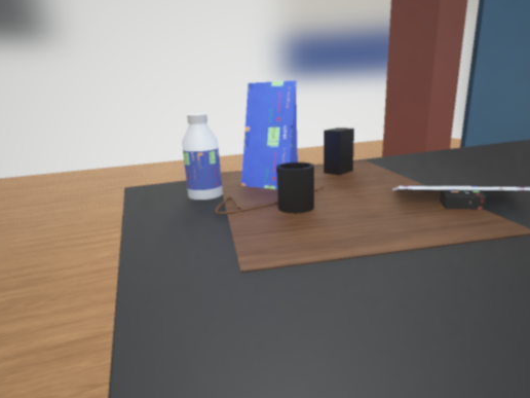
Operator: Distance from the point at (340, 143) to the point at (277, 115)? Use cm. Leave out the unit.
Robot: 13.6
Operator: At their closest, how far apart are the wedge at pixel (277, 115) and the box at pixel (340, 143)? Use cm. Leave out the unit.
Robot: 9.2
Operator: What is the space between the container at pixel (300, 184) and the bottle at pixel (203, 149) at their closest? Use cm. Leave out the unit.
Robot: 11.4
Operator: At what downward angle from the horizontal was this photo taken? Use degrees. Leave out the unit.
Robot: 17
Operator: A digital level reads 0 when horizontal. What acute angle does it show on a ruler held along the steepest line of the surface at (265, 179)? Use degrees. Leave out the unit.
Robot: 76
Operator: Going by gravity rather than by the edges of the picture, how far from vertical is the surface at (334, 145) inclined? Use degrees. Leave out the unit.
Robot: 0
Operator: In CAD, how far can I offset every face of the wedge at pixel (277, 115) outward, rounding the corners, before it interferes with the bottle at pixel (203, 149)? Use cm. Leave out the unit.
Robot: 4.6
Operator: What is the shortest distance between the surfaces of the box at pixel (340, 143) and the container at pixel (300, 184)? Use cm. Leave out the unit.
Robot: 17.8
